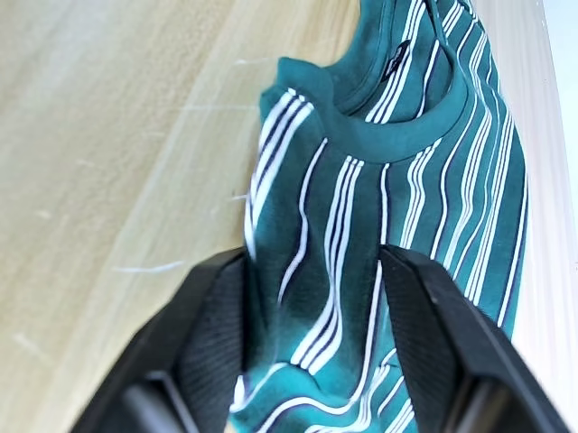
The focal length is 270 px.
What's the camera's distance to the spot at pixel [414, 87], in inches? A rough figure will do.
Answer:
approximately 6 in
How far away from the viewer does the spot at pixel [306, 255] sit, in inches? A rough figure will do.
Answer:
approximately 4 in
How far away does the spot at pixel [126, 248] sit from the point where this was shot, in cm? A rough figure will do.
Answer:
approximately 9 cm
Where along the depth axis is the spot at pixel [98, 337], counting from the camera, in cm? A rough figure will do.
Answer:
approximately 8 cm
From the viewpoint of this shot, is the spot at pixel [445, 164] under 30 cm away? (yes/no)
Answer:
yes
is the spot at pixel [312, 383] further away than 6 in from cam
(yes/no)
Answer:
no
